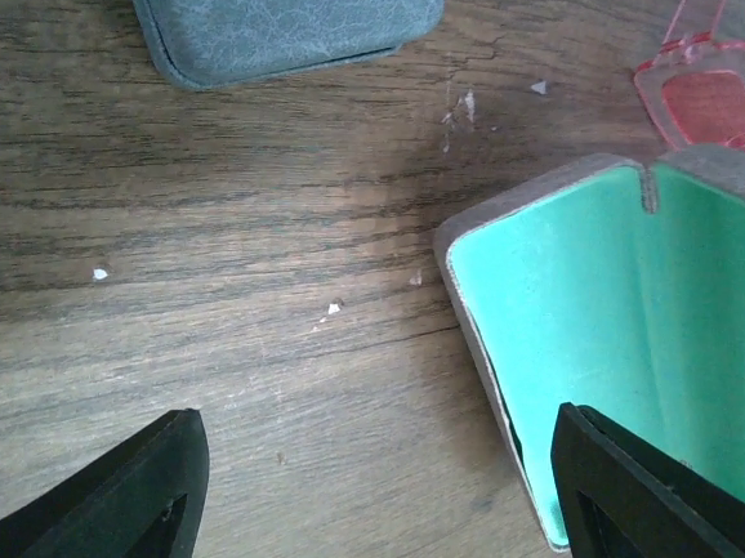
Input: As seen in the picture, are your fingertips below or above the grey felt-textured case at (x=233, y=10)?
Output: below
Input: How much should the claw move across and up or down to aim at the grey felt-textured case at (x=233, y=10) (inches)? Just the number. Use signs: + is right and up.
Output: -1.1, 2.9
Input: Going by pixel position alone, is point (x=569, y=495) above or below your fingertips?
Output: below
